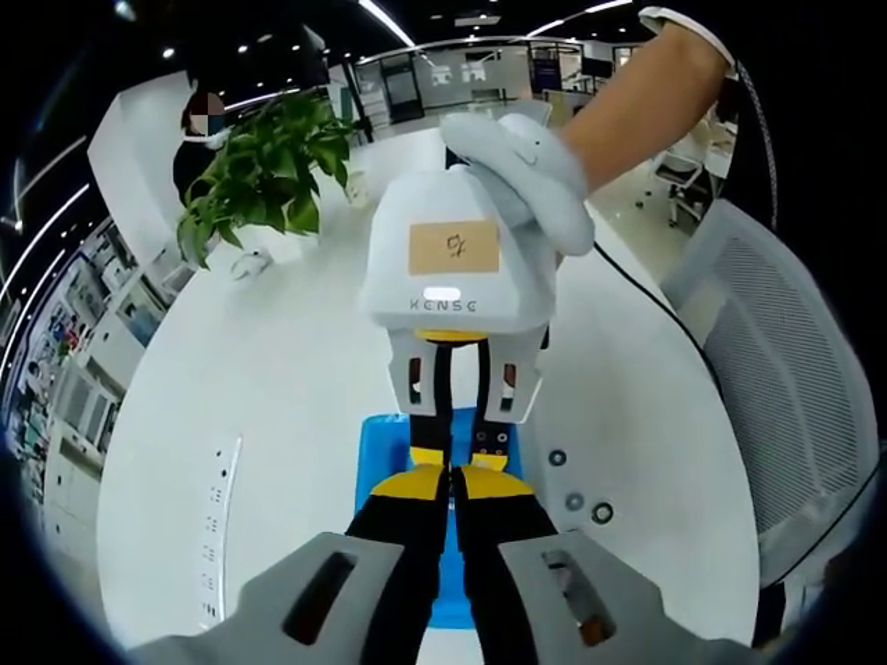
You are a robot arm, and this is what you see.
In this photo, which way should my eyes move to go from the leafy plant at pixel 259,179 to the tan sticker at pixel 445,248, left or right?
Right.
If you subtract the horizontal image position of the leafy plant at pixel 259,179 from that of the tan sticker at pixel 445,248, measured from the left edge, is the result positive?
Yes.
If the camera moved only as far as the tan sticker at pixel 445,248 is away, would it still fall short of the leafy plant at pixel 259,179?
Yes.
